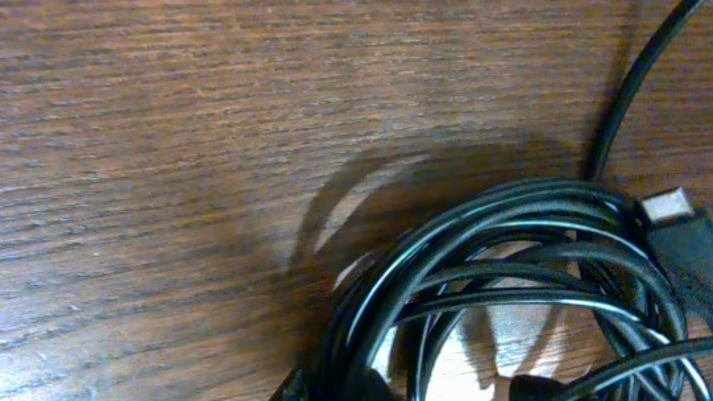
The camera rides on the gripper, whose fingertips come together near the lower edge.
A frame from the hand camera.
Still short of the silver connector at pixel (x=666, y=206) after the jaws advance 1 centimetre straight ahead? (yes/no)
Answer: yes
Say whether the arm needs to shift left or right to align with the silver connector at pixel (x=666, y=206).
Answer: right
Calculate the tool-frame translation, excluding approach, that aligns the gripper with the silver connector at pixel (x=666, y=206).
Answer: right: 0.077 m and up: 0.035 m
